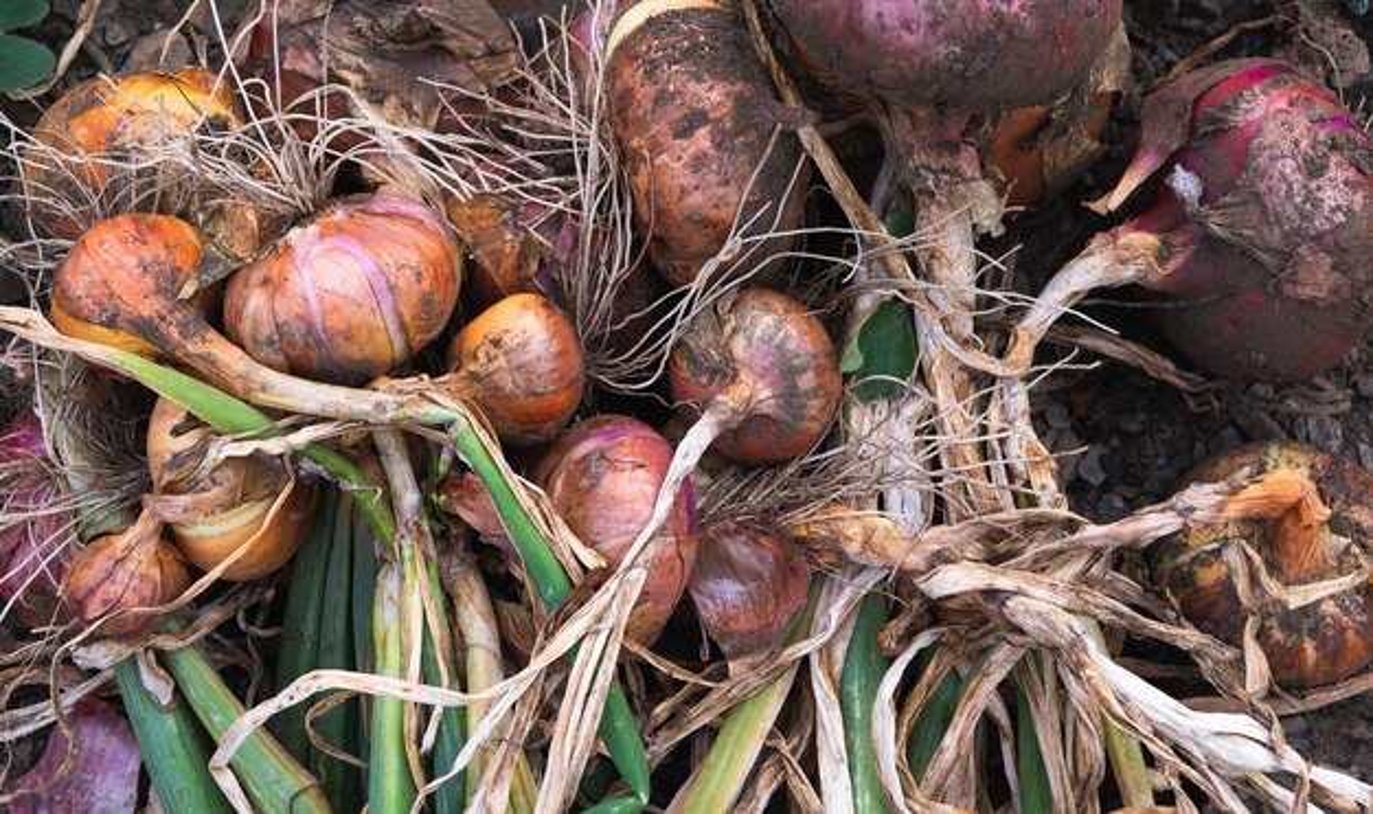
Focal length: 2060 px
Q: depth of the yellow onion @ (x=347, y=290)
Reply in plain English.
A: The camera is separated from the yellow onion @ (x=347, y=290) by 58.1 centimeters.
Q: Can the hand, opened 4.3 centimeters, get around the green leaf @ (x=882, y=352)? Reply YES or NO.
A: YES.
Q: At what distance from the camera does the red onion @ (x=623, y=505) appear? Reply in plain English.
A: The depth of the red onion @ (x=623, y=505) is 59.9 centimeters.
Q: What's the biggest dimension of the yellow onion @ (x=347, y=290)? Reply in plain English.
A: The object referred to as the yellow onion @ (x=347, y=290) is roughly 6.9 centimeters long.
